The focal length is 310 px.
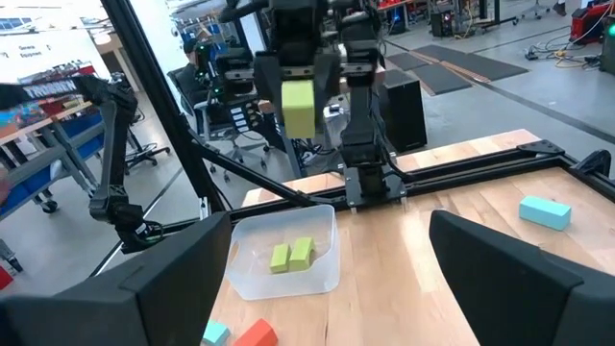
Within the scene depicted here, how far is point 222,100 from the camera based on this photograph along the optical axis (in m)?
2.048

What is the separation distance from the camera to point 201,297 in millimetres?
81

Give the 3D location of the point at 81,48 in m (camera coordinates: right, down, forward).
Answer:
(-3.177, -1.707, 4.269)

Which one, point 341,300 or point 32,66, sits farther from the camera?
point 32,66

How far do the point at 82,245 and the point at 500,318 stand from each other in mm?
3381

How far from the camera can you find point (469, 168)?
0.662 m

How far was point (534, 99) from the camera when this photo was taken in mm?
2788

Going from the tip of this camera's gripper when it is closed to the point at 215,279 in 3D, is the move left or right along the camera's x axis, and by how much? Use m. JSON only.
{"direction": "left", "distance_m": 0.037}

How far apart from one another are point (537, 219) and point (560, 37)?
5066mm

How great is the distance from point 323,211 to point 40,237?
3721 millimetres

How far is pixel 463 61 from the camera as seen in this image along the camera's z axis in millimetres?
4330

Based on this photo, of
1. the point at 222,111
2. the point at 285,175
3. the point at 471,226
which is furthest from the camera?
the point at 285,175

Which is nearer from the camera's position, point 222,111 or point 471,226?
point 471,226

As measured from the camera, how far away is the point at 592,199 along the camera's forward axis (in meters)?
0.507

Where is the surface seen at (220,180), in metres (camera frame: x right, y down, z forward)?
(-0.798, 0.097, 2.852)

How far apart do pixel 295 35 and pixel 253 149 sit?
9.431 ft

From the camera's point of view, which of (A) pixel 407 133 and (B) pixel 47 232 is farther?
(B) pixel 47 232

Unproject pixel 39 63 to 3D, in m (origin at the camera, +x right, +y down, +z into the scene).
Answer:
(-3.410, -1.350, 3.869)

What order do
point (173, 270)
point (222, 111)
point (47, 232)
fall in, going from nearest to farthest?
1. point (173, 270)
2. point (222, 111)
3. point (47, 232)

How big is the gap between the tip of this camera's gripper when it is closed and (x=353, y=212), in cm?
56.0

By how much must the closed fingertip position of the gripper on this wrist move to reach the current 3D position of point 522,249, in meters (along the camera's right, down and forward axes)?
(0.042, 0.001, -0.036)

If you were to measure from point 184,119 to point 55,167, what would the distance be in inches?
140.97

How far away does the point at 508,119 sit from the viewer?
2.591 meters

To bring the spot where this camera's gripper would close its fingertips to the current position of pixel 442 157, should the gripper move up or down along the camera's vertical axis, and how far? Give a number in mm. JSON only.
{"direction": "up", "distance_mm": 49}

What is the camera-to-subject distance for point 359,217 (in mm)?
640

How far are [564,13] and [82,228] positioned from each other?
7.242m

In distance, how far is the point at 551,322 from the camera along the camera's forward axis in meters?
0.060
